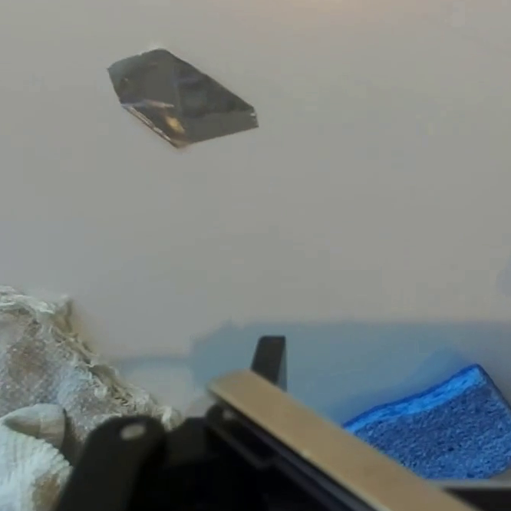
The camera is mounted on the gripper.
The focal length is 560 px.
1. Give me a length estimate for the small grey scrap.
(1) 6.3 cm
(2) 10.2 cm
(1) 6.3 cm
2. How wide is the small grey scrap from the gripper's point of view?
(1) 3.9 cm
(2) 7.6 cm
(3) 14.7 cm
(1) 3.9 cm
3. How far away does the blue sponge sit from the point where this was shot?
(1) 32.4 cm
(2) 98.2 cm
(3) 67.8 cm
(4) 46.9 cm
(1) 32.4 cm
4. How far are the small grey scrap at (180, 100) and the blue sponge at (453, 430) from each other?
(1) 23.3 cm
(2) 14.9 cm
(1) 23.3 cm
